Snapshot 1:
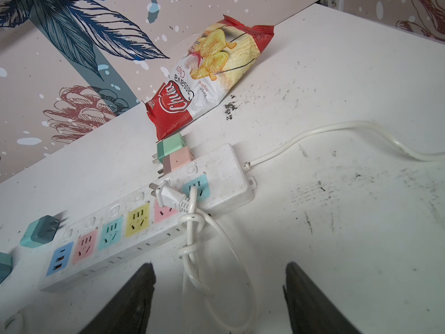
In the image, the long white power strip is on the left.
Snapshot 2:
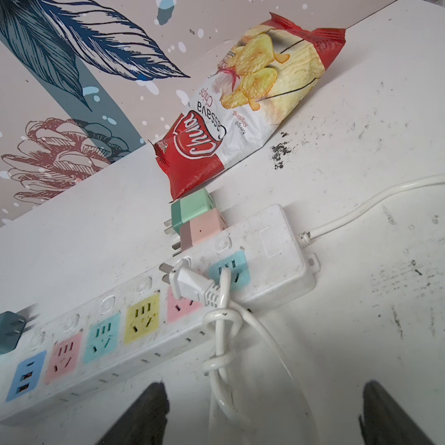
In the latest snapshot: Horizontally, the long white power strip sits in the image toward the left.
